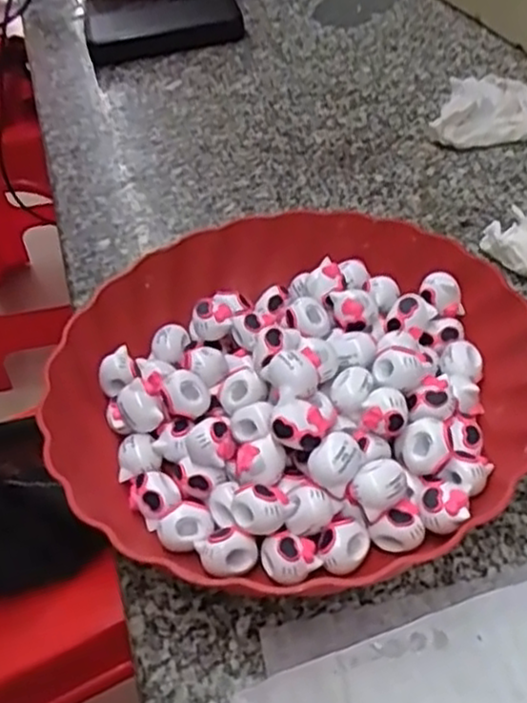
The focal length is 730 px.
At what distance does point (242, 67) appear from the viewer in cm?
76.4

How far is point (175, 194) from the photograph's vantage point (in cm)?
59.6

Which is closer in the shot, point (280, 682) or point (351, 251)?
point (280, 682)

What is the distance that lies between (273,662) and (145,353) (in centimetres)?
19.3

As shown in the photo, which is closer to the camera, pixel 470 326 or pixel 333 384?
pixel 333 384

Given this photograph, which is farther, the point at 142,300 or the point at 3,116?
the point at 3,116

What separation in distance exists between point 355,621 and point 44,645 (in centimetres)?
38.9

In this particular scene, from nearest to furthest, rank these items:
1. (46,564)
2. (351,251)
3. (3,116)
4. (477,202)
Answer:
1. (351,251)
2. (477,202)
3. (46,564)
4. (3,116)

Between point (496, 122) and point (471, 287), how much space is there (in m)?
0.259

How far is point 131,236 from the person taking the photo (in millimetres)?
557

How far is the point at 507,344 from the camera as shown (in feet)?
1.246

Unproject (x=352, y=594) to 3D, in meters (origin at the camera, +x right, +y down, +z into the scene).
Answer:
(0.040, 0.109, 0.319)

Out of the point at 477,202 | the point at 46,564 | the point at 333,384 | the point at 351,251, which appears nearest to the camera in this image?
the point at 333,384

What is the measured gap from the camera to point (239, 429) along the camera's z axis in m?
0.358

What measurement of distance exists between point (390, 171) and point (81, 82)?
1.236ft

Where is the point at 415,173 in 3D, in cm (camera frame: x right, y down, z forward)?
(11.9, -13.8, 57.4)

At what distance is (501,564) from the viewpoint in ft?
1.062

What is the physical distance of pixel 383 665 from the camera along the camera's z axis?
0.291 m

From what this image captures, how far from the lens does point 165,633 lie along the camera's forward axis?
319 mm

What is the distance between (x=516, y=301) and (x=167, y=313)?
197 millimetres

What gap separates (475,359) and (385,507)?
116 millimetres

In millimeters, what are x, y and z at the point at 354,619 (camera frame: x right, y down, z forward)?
(40, 117, 310)

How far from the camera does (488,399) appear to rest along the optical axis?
381mm
